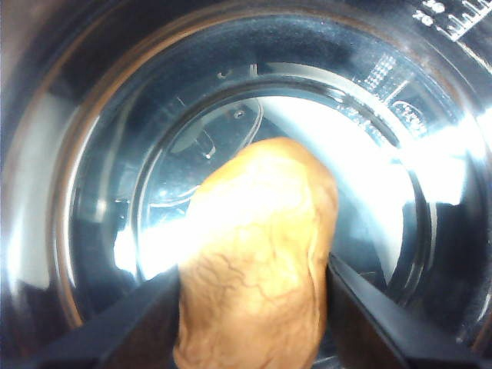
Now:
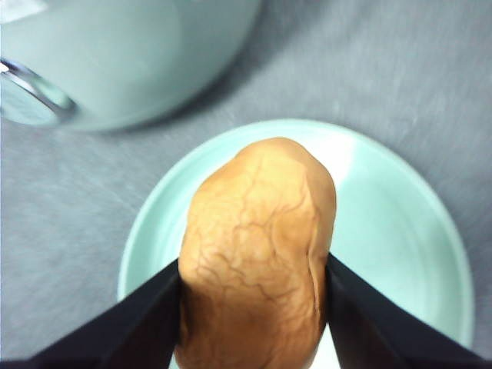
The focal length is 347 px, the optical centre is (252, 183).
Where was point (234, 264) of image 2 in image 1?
moved
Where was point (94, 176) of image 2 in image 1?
out of view
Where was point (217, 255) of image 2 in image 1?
moved
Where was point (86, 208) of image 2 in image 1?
out of view
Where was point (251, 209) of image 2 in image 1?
moved
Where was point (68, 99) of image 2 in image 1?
out of view
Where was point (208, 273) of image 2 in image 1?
moved
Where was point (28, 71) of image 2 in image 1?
out of view
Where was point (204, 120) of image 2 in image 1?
out of view
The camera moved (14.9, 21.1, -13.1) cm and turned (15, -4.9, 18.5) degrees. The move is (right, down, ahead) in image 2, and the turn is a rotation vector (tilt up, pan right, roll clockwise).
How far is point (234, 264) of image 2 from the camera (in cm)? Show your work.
Same point in image 1: it moved, so can't triangulate
Depth ≈ 9.4 cm
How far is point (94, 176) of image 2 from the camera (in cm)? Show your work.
Same point in image 1: out of view, so can't triangulate
Depth ≈ 27.5 cm
